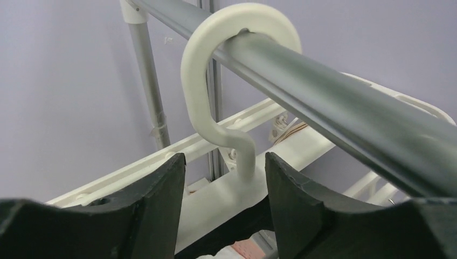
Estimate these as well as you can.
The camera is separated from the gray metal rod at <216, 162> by 0.690 m.
